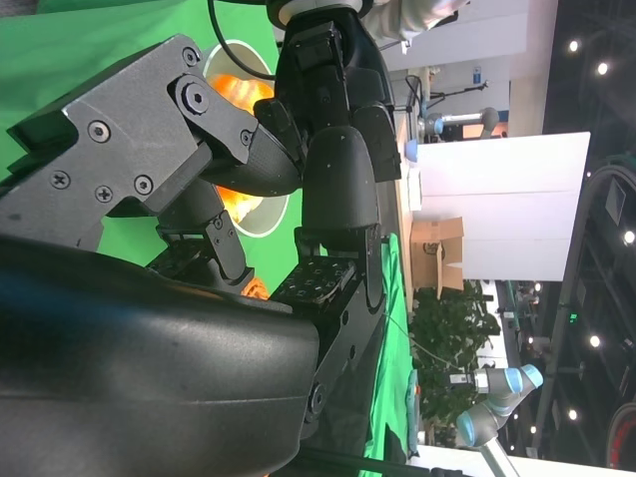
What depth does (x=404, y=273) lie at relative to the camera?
231.1 centimetres

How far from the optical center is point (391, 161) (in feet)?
0.870

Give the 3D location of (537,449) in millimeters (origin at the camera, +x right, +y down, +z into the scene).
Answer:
(3131, 3015, 5423)

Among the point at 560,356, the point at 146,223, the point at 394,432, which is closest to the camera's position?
the point at 146,223

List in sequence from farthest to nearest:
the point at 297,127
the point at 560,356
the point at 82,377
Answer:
the point at 560,356, the point at 297,127, the point at 82,377

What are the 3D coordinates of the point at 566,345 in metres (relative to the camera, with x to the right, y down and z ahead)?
(3.656, 1.581, 5.589)

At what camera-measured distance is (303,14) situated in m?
0.270

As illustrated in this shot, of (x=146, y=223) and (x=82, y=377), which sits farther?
(x=146, y=223)

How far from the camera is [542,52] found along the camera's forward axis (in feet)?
14.158

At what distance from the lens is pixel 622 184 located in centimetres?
407.7

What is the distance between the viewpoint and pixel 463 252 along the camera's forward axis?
8.800 feet

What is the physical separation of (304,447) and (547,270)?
7.852 ft

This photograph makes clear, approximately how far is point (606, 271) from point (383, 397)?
4.709 meters

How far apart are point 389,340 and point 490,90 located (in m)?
3.949

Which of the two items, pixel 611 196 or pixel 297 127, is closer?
pixel 297 127

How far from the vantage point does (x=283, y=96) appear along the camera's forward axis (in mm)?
272

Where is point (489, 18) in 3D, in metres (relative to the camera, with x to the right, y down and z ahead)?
(1.538, -1.975, 3.404)

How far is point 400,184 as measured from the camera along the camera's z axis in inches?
82.79

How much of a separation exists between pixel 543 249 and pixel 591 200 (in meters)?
2.799

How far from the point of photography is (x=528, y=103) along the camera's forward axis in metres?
4.613

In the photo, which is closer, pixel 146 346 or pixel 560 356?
pixel 146 346

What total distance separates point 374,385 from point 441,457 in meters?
1.168

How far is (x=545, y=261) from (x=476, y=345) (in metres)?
2.039
